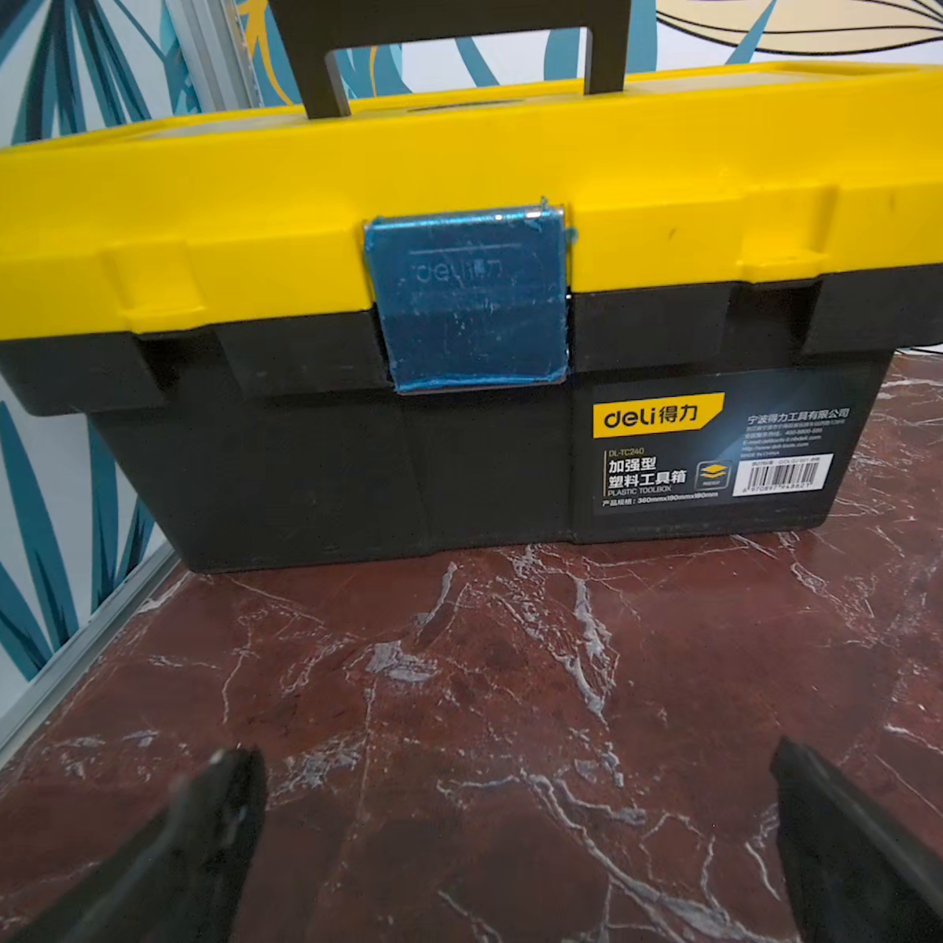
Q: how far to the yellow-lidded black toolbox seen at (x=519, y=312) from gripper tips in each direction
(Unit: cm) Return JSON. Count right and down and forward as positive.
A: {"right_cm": 0.1, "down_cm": -5.2, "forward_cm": 12.0}
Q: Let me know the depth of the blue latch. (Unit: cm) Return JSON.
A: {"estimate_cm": 17.2}
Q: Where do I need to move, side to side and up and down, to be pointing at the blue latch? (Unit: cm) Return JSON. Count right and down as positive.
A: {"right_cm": -1.6, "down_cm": -6.4}
